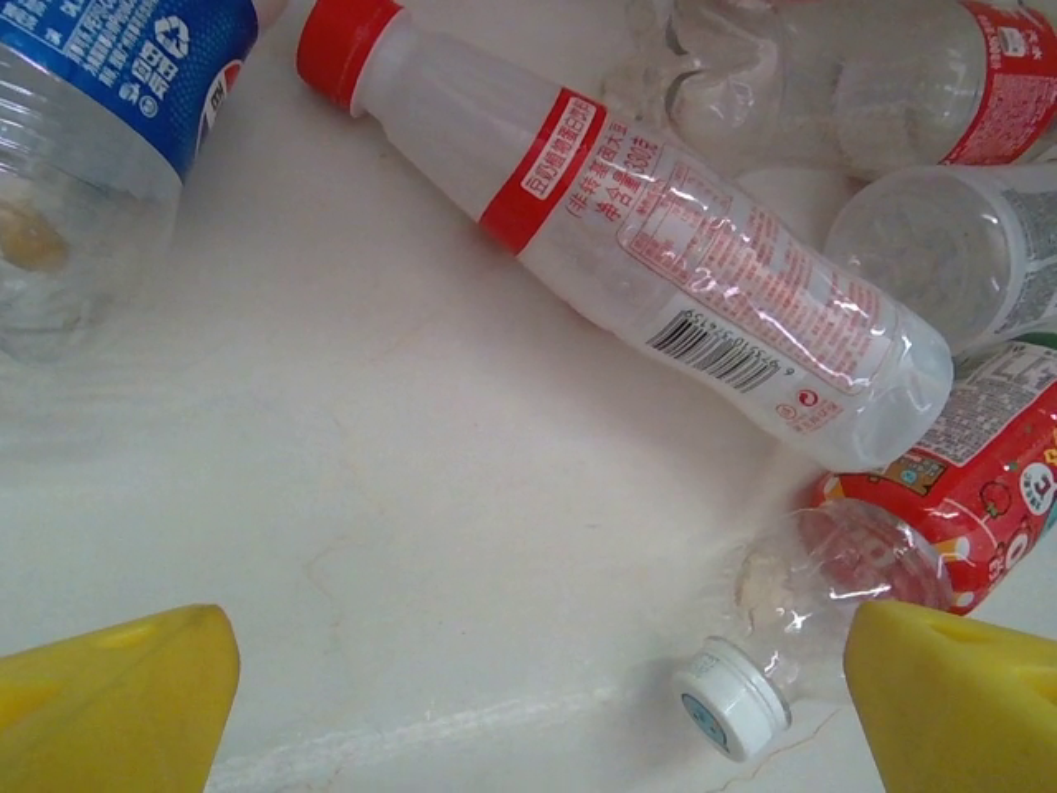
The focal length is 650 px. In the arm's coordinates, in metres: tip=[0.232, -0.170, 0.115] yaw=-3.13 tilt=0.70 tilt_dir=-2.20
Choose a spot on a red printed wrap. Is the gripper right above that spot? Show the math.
Red printed wrap: at (966, 496)
Going straight down, the gripper lands at: (382, 550)
Offset right in the picture ≈ 0.170 m
Offset up in the picture ≈ 0.011 m
Picture right, in the arm's axes = (cos(yaw), sin(yaw)) = (cos(-3.13), sin(-3.13)) = (-1.000, -0.012)
Picture up, in the arm's axes = (-sin(yaw), cos(yaw)) = (0.012, -1.000)
Move = offset right * picture right + offset up * picture up = 0.170 * (-1.000, -0.012) + 0.011 * (0.012, -1.000) = (-0.170, -0.013) m
New position = tip + move = (0.232, -0.170) + (-0.170, -0.013) = (0.062, -0.183) m
Length of the move = sqrt((-0.170)^2 + (-0.013)^2) = 0.170 m
Lined up (within 0.02 m)? 0.170 >= 0.02, so no
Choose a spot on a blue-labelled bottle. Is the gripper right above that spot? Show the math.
Blue-labelled bottle: at (99, 99)
Going straight down, the gripper lands at: (382, 550)
Offset right in the picture ≈ -0.064 m
Offset up in the picture ≈ 0.090 m
Picture right, in the arm's axes = (cos(yaw), sin(yaw)) = (cos(-3.13), sin(-3.13)) = (-1.000, -0.012)
Picture up, in the arm's axes = (-sin(yaw), cos(yaw)) = (0.012, -1.000)
Move = offset right * picture right + offset up * picture up = -0.064 * (-1.000, -0.012) + 0.090 * (0.012, -1.000) = (0.065, -0.089) m
New position = tip + move = (0.232, -0.170) + (0.065, -0.089) = (0.297, -0.259) m
Length of the move = sqrt(0.065^2 + (-0.089)^2) = 0.110 m
Lined up (within 0.02 m)? 0.110 >= 0.02, so no
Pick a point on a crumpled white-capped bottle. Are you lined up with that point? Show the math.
Crumpled white-capped bottle: at (739, 701)
Going straight down, the gripper lands at: (382, 550)
Offset right in the picture ≈ 0.091 m
Offset up in the picture ≈ -0.043 m
Picture right, in the arm's axes = (cos(yaw), sin(yaw)) = (cos(-3.13), sin(-3.13)) = (-1.000, -0.012)
Picture up, in the arm's axes = (-sin(yaw), cos(yaw)) = (0.012, -1.000)
Move = offset right * picture right + offset up * picture up = 0.091 * (-1.000, -0.012) + (-0.043) * (0.012, -1.000) = (-0.092, 0.042) m
New position = tip + move = (0.232, -0.170) + (-0.092, 0.042) = (0.140, -0.128) m
Length of the move = sqrt((-0.092)^2 + 0.042^2) = 0.101 m
Lined up (within 0.02 m)? 0.101 >= 0.02, so no
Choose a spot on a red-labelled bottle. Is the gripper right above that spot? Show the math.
Red-labelled bottle: at (663, 271)
Going straight down, the gripper lands at: (382, 550)
Offset right in the picture ≈ 0.061 m
Offset up in the picture ≈ 0.073 m
Picture right, in the arm's axes = (cos(yaw), sin(yaw)) = (cos(-3.13), sin(-3.13)) = (-1.000, -0.012)
Picture up, in the arm's axes = (-sin(yaw), cos(yaw)) = (0.012, -1.000)
Move = offset right * picture right + offset up * picture up = 0.061 * (-1.000, -0.012) + 0.073 * (0.012, -1.000) = (-0.060, -0.074) m
New position = tip + move = (0.232, -0.170) + (-0.060, -0.074) = (0.172, -0.244) m
Length of the move = sqrt((-0.060)^2 + (-0.074)^2) = 0.095 m
Lined up (within 0.02 m)? 0.095 >= 0.02, so no
